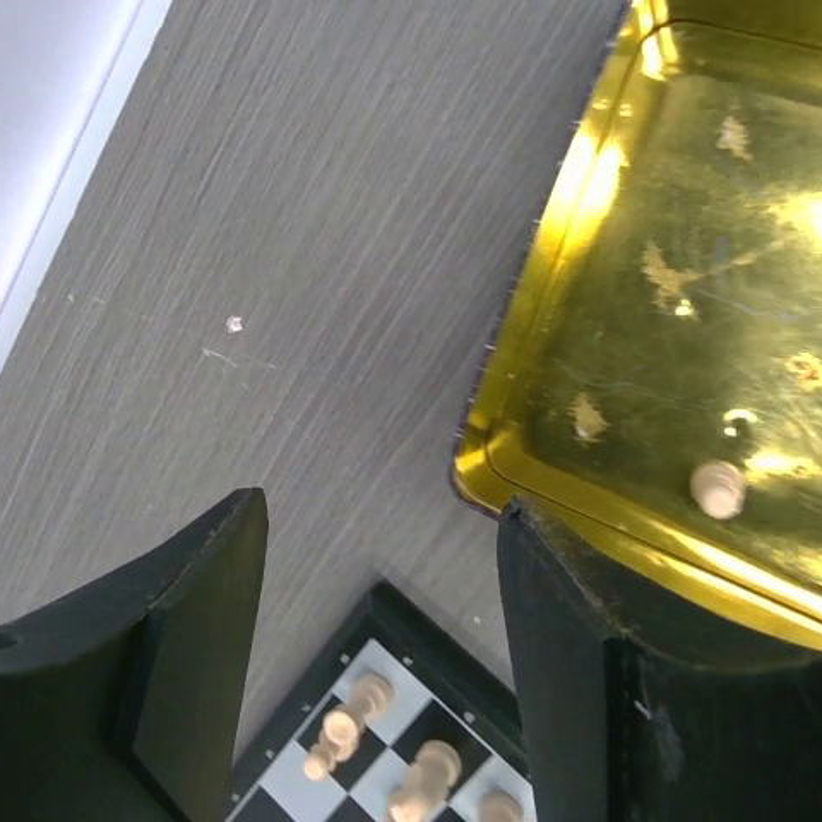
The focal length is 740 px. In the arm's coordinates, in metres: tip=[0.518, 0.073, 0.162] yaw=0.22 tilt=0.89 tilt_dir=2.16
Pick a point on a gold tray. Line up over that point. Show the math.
Gold tray: pixel (816, 309)
Going straight down, the gripper lands at: (537, 445)
Offset right in the picture ≈ 0.089 m
Offset up in the picture ≈ 0.047 m
Picture right, in the arm's axes = (cos(yaw), sin(yaw)) = (cos(0.22), sin(0.22)) = (0.976, 0.218)
Picture up, in the arm's axes = (-sin(yaw), cos(yaw)) = (-0.218, 0.976)
Move = offset right · picture right + offset up · picture up = 0.089 · (0.976, 0.218) + 0.047 · (-0.218, 0.976) = (0.077, 0.065) m
Target = tip + move = (0.518, 0.073) + (0.077, 0.065) = (0.595, 0.138) m
Length of the move = √(0.077² + 0.065²) = 0.101 m
Lined up to begin with (within 0.02 m)? 0.101 ≥ 0.02, so no
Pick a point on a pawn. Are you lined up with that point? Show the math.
Pawn: pixel (434, 774)
Going straight down, the gripper lands at: (537, 445)
Offset right in the picture ≈ -0.037 m
Offset up in the picture ≈ -0.130 m
Picture right, in the arm's axes = (cos(yaw), sin(yaw)) = (cos(0.22), sin(0.22)) = (0.976, 0.218)
Picture up, in the arm's axes = (-sin(yaw), cos(yaw)) = (-0.218, 0.976)
Move = offset right · picture right + offset up · picture up = -0.037 · (0.976, 0.218) + (-0.130) · (-0.218, 0.976) = (-0.008, -0.135) m
Target = tip + move = (0.518, 0.073) + (-0.008, -0.135) = (0.510, -0.062) m
Length of the move = √((-0.008)² + (-0.135)²) = 0.135 m
Lined up (within 0.02 m)? 0.135 ≥ 0.02, so no
